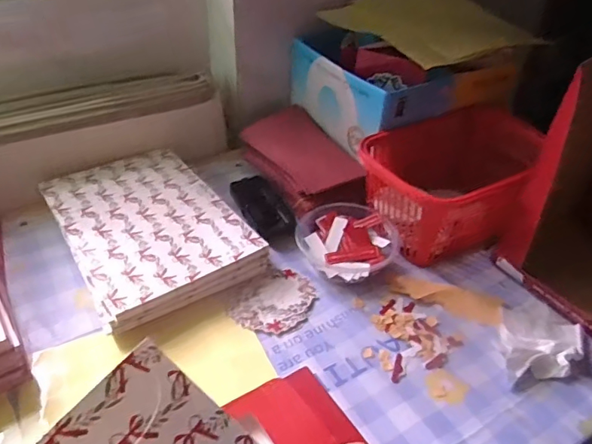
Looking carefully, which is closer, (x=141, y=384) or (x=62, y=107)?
(x=141, y=384)

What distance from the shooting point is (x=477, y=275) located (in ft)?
1.86

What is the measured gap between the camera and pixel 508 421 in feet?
1.40

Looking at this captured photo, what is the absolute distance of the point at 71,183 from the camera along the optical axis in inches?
24.56

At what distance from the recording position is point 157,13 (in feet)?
3.87

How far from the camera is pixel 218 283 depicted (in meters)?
0.52

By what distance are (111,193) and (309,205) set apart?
0.803 feet

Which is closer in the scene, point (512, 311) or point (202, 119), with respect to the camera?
point (512, 311)

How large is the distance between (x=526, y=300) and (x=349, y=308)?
0.628 ft

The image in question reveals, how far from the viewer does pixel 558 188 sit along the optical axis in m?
0.63

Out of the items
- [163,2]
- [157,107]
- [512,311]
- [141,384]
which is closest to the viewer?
[141,384]

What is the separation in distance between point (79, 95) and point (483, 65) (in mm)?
541

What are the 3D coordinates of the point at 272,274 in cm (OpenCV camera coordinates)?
(-2.7, 5.9, 55.4)

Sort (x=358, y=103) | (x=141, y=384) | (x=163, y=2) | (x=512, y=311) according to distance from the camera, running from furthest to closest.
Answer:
(x=163, y=2) > (x=358, y=103) > (x=512, y=311) > (x=141, y=384)

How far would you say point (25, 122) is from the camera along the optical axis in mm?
639

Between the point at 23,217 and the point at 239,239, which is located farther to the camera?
the point at 23,217

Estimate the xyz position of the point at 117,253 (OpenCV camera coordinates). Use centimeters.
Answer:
(-19.1, 3.3, 52.6)

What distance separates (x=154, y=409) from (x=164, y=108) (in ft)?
1.69

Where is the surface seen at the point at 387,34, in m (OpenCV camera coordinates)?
(0.116, -0.237, 0.623)

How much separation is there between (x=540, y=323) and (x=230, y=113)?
0.52m

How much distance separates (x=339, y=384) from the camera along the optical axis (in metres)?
0.45

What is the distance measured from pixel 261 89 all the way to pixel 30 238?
0.53 meters

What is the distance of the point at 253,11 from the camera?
36.70 inches
